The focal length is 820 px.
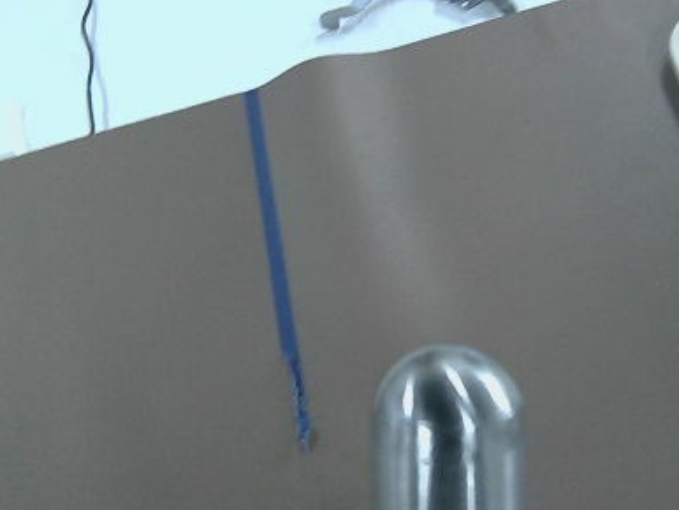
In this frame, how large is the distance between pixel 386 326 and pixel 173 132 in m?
0.235

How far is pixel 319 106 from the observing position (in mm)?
591

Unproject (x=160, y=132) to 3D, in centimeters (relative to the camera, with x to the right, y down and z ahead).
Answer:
(-13.1, -9.0, 61.2)

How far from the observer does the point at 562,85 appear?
549 mm

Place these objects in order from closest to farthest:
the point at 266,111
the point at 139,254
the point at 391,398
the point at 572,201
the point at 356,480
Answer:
1. the point at 391,398
2. the point at 356,480
3. the point at 572,201
4. the point at 139,254
5. the point at 266,111

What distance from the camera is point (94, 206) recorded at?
1.927 ft

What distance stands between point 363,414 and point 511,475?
1.164 ft

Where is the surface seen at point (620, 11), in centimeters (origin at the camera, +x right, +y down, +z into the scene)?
(19.8, -17.3, 56.8)

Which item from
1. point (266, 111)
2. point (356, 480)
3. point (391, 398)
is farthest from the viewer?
point (266, 111)

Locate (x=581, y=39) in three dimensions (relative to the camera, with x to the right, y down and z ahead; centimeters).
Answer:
(17.0, -15.1, 56.6)

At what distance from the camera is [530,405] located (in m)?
0.439

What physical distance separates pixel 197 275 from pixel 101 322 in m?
0.068

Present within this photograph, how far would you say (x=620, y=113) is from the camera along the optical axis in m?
0.525

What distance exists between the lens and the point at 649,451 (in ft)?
1.349

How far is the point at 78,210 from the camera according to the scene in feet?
1.931

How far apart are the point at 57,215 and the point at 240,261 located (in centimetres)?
14.9

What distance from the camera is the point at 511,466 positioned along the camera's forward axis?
0.357 ft

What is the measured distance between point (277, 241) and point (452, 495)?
43.6cm

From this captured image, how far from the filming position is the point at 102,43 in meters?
0.870

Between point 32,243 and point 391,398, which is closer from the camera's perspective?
point 391,398

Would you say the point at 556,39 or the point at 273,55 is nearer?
the point at 556,39

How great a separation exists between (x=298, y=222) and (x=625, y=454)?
0.249m

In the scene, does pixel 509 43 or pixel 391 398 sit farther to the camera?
pixel 509 43
